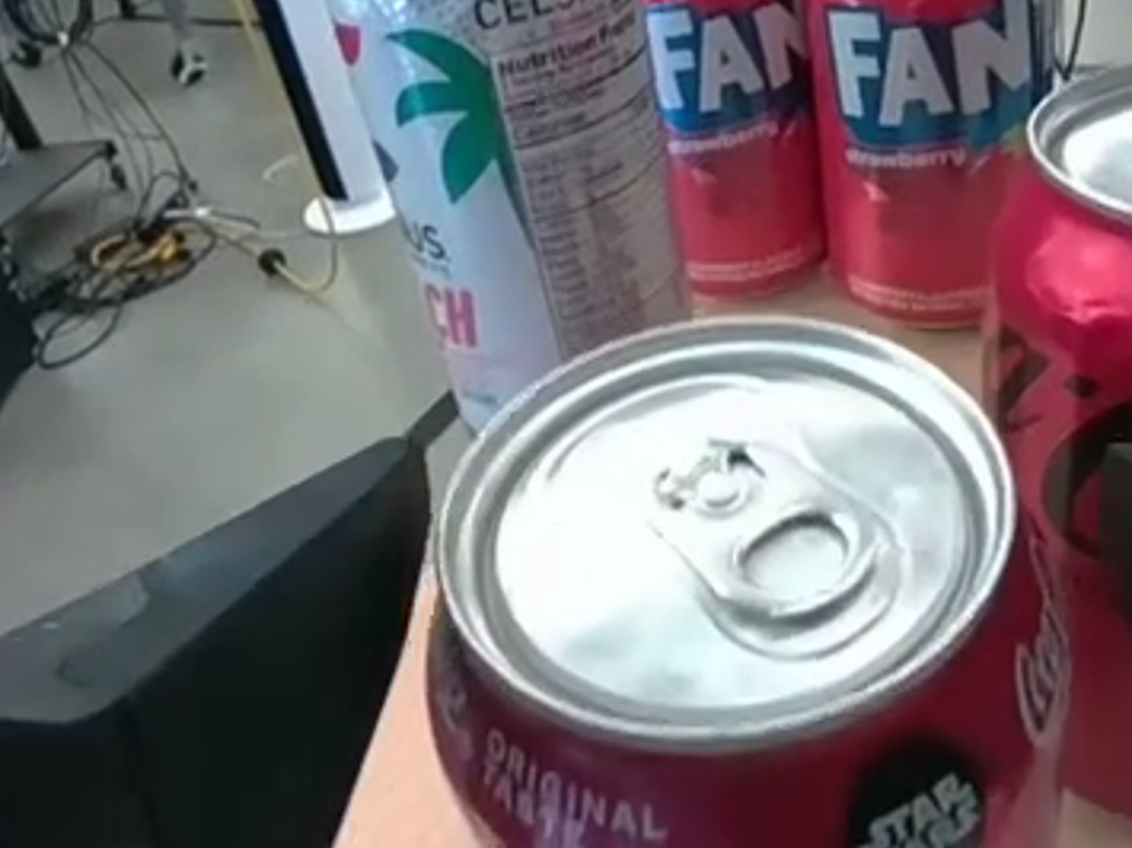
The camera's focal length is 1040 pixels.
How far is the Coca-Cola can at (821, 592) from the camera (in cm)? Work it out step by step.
Real size ≈ 5.5 cm
Endpoints: (435, 592), (1041, 592)
Size in the image = 1041 - 435 = 606 px
Distance = focal length · real size / size in the image = 1040 · 5.5 / 606 = 9.4 cm
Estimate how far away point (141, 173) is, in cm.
301.7
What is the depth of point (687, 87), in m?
0.293
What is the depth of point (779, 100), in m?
0.297
